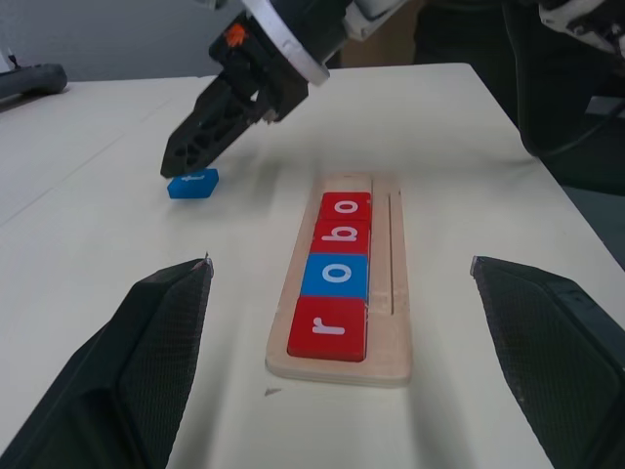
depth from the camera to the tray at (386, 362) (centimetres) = 17
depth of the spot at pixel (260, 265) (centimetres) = 23
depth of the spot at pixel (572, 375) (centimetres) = 7
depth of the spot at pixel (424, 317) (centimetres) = 19
